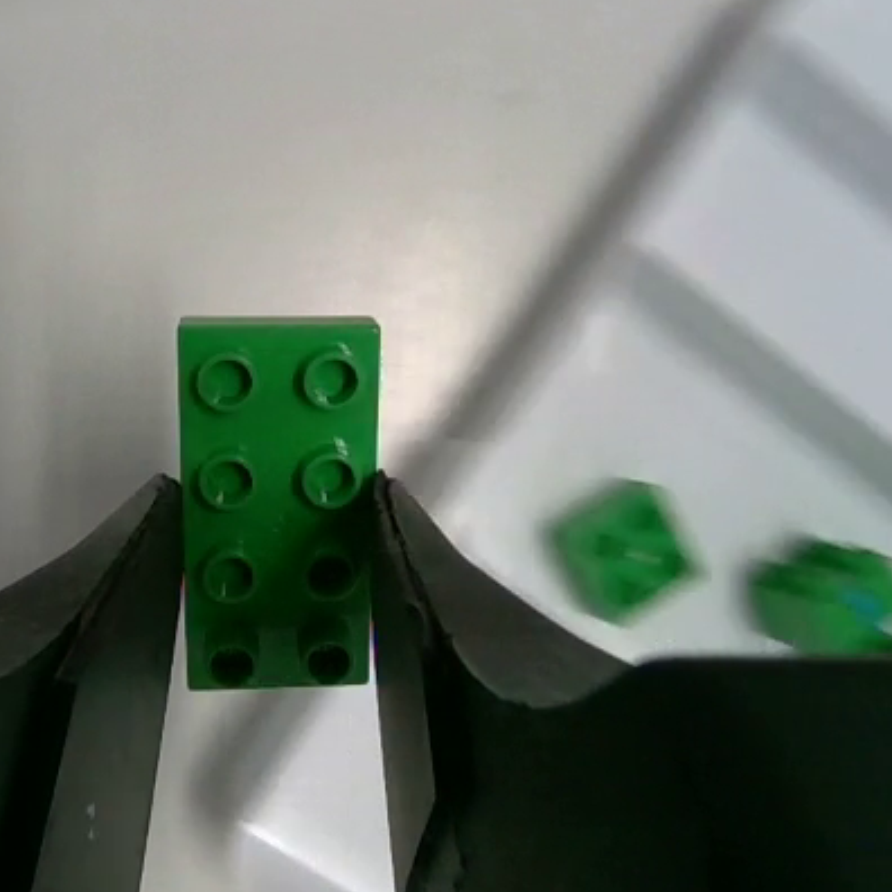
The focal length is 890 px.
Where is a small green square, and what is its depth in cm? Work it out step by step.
Position in the image: (618, 546)
Edges: (594, 496), (648, 605)
Apparent span = sqrt((648 - 594)**2 + (605 - 496)**2) = 122 px
Physical span ~ 3.5 cm
Distance from the camera = focal length * physical span / apparent span = 890 * 3.5 / 122 = 25.5 cm
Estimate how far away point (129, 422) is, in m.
0.26
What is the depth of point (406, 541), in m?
0.11
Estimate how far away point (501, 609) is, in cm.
9.0
